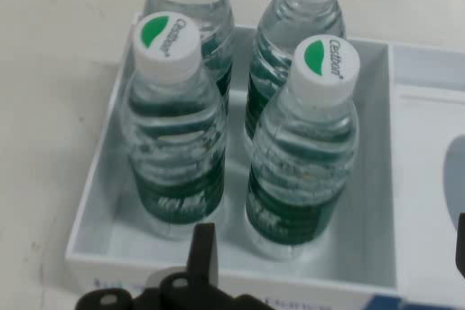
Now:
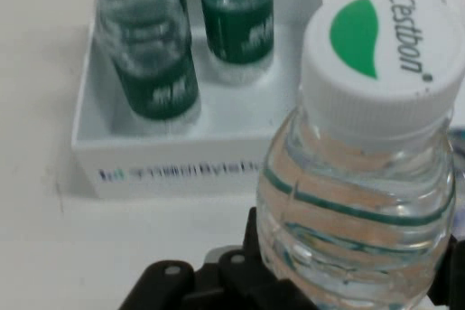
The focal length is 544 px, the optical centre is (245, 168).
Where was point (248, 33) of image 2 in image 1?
hidden
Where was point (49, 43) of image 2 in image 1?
[60, 80]
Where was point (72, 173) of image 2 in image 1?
[62, 256]
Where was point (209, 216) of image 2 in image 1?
out of view
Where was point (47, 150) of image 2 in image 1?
[37, 219]
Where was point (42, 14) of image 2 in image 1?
[58, 41]
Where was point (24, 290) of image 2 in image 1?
out of view
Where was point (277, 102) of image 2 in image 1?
hidden
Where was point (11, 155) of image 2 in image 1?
out of view
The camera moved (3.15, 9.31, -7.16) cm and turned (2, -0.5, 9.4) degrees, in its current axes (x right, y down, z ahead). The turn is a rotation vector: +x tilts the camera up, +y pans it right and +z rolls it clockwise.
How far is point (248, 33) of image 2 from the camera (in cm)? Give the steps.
Match in image 1: hidden, so can't triangulate
Depth by eye ≈ 44.5 cm
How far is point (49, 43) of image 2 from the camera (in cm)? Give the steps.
Match in image 1: (60, 80)
Lens distortion: small
Corrected for the turn = (60, 80) rotated by (-2, 0.5, -9.4) degrees = (56, 130)
Disparity in y = 130 − 43 = 87 px
Pixels from centre = 130 − 168 = -38 px
Depth = (focal length × move down − pixels from centre × move ahead) / disparity = (544 × 9.31 − (-38) × (-7.16)) / 87 = (5064.64 − 272.08) / 87 = 4792.56 / 87 = 55.1 cm
